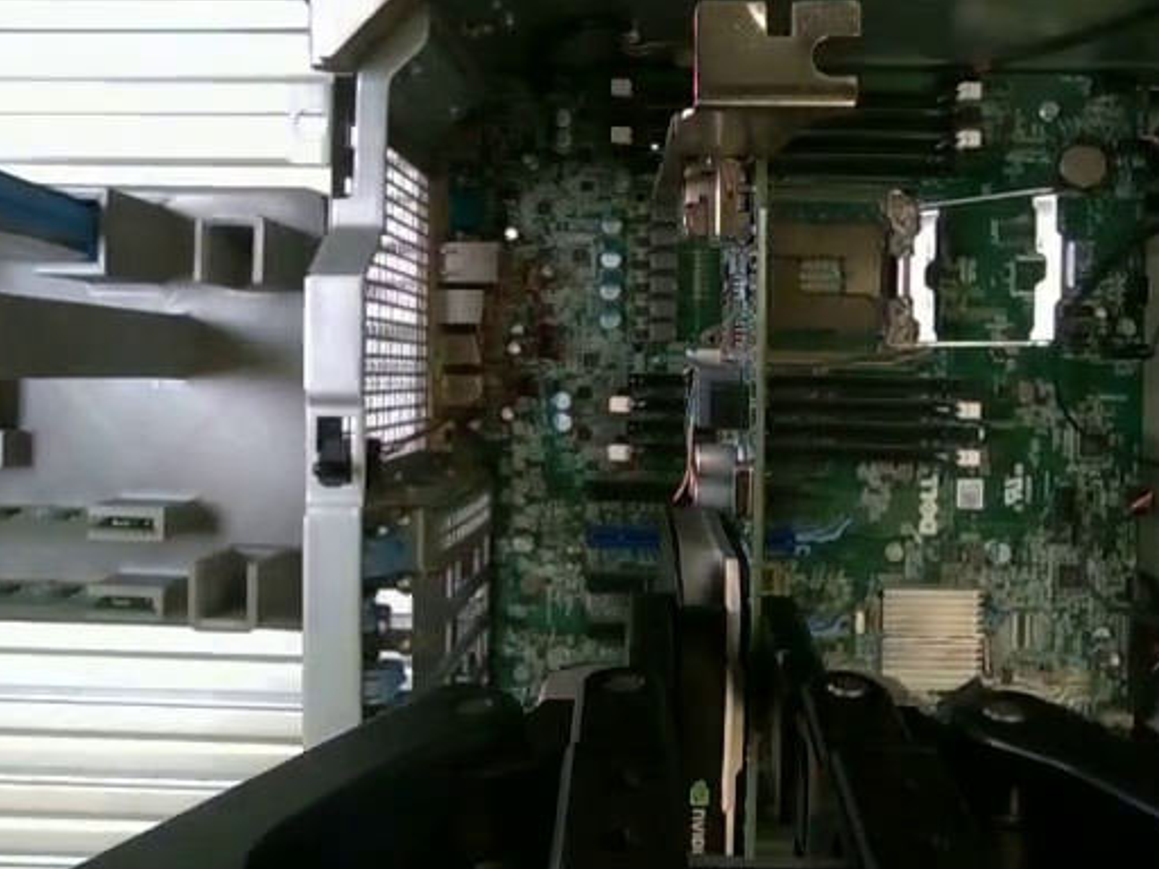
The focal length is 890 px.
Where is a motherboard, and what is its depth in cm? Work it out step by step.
Pixel: (947, 532)
Edges: (458, 394), (1139, 394)
Span in pixels = 1139 − 458 = 681 px
Actual span ≈ 29.6 cm
Depth = focal length × actual span ÷ span in pixels = 890 × 29.6 ÷ 681 = 38.7 cm
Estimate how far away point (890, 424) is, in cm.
38.7
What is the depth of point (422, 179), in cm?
35.3
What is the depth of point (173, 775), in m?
0.428
